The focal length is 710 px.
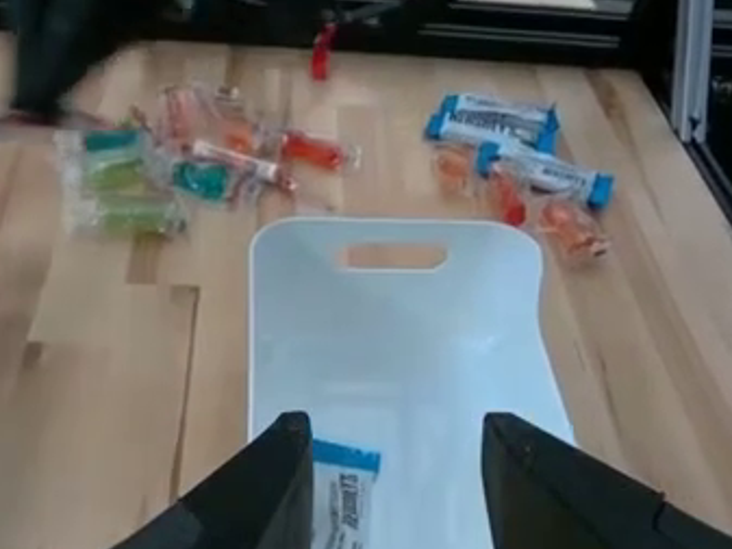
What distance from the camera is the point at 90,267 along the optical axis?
1.327 ft

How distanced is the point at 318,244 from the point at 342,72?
0.294 meters

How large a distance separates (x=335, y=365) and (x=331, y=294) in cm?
3.8

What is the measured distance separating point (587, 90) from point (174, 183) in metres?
0.367

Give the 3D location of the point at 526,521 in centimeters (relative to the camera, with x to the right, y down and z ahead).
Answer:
(2.0, 3.1, 8.6)

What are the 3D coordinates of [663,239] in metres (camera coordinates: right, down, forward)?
(0.201, -0.023, 0.486)

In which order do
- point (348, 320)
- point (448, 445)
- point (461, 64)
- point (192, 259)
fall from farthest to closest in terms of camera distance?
point (461, 64) > point (192, 259) > point (348, 320) > point (448, 445)

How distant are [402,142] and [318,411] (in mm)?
256

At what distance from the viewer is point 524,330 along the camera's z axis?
0.348 meters

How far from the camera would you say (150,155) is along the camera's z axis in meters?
0.473

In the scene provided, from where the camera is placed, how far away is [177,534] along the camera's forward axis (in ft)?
0.212

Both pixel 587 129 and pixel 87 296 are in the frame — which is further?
pixel 587 129

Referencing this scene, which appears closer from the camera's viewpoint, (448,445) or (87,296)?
(448,445)

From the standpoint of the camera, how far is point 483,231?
1.137 ft

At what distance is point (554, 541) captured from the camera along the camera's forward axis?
78 mm

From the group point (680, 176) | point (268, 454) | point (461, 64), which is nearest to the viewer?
point (268, 454)

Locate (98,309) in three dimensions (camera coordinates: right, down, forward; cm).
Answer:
(-14.8, 1.9, 38.3)

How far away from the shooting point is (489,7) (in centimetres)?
66.1

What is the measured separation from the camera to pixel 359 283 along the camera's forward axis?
1.180 feet

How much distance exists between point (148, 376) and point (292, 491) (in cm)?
29.8

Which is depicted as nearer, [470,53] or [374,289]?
[374,289]

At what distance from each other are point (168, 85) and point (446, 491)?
38.2 centimetres

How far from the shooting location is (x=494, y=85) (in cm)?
60.7
